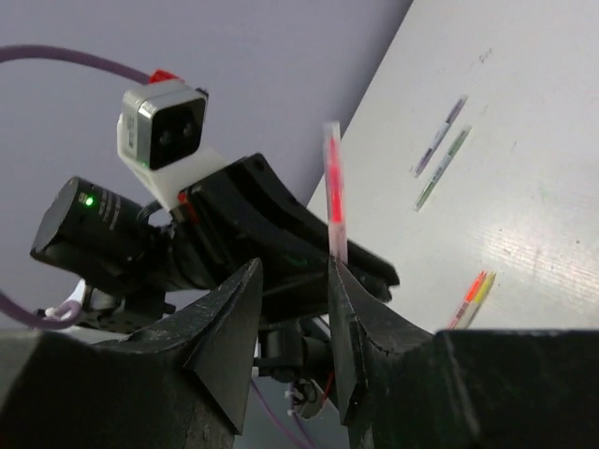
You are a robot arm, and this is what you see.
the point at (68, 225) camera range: 22.9 cm
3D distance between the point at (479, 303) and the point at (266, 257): 36.8 cm
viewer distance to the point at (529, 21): 56.0 cm
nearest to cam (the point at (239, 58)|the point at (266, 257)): the point at (266, 257)
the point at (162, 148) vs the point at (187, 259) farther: the point at (187, 259)
